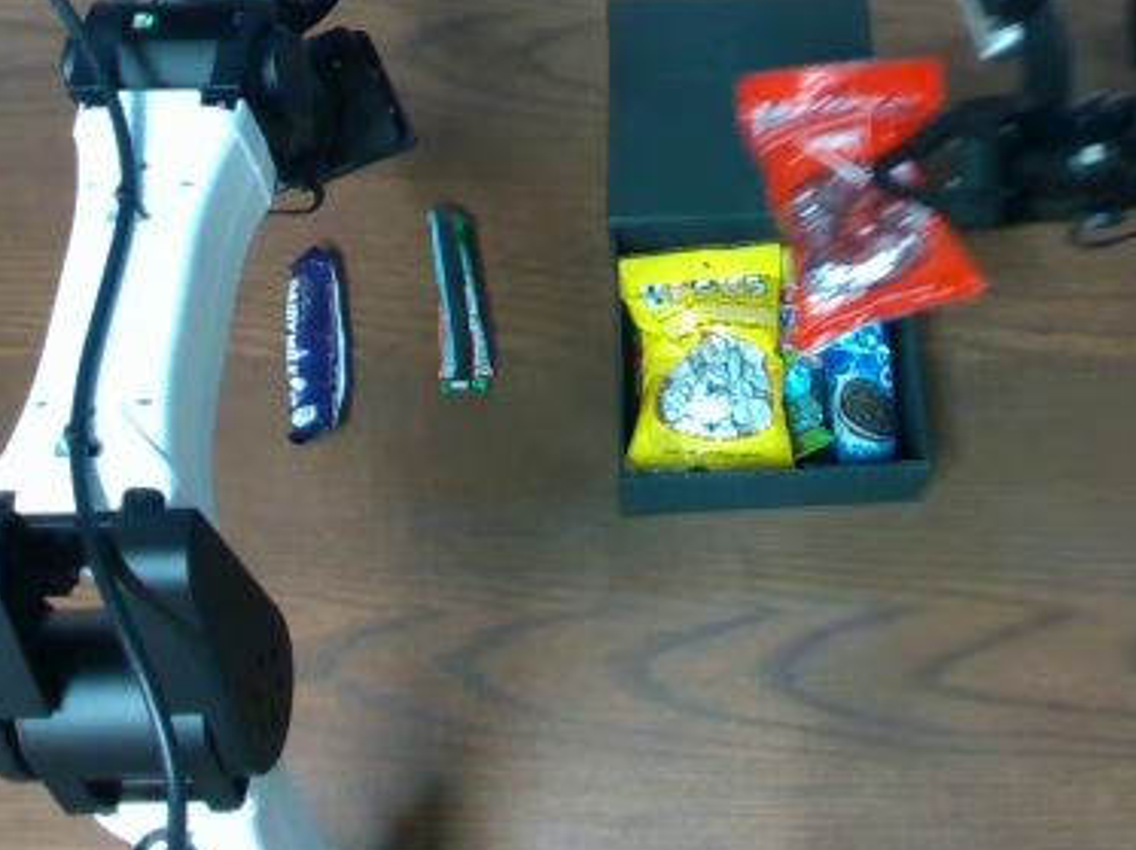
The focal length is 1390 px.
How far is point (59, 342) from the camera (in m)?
0.480
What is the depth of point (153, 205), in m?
0.506
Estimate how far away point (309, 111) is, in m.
0.602
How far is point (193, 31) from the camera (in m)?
0.546
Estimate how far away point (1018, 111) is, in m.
0.698
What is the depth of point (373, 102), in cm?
73.2
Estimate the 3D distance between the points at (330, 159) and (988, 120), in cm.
34.2
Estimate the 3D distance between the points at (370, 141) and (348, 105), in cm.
2.1
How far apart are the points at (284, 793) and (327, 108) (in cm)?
32.8
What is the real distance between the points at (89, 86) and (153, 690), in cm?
23.5
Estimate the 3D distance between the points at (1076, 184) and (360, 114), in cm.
37.2
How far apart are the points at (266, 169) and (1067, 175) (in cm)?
37.8
